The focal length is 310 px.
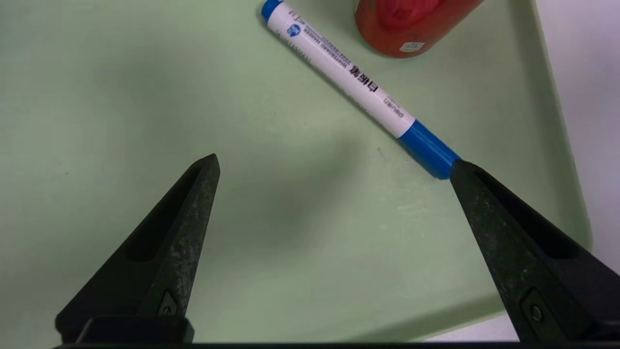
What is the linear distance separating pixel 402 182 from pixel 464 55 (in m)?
0.09

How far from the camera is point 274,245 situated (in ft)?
0.63

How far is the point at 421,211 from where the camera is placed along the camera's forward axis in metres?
0.19

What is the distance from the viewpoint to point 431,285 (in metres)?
0.20

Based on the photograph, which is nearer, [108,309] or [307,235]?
[108,309]

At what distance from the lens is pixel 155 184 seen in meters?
0.19

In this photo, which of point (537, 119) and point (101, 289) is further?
point (537, 119)

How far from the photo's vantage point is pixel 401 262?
19.5 cm

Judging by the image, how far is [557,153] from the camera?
0.20 meters

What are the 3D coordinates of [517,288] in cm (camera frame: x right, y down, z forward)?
(5.5, 3.0, 8.2)

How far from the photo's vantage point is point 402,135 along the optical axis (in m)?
0.18

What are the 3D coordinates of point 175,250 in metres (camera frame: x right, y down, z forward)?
(-0.034, 0.019, 0.079)

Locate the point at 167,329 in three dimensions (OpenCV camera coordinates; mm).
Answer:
(-26, 28, 57)

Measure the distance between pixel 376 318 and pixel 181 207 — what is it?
0.15 meters

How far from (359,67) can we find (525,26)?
0.11 m

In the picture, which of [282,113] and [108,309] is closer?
[108,309]

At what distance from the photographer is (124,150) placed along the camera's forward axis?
0.19 meters

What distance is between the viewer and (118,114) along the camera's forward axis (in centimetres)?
18.5

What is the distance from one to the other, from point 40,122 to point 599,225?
35.5cm

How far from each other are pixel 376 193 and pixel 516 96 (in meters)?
0.11

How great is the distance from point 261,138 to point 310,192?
0.04 metres
